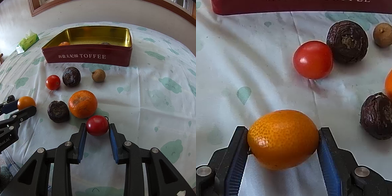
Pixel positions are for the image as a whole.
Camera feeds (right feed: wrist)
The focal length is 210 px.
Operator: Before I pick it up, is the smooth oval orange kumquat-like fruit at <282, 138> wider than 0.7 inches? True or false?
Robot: true
